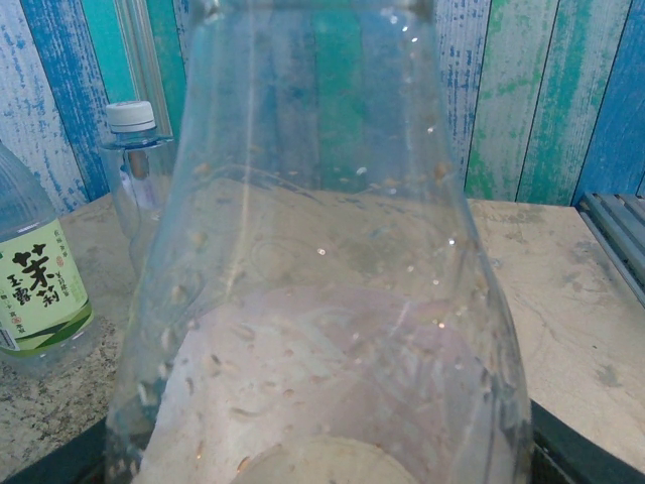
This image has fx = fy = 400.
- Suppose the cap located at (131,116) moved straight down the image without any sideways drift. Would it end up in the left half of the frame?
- Yes
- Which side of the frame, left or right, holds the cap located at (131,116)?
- Left
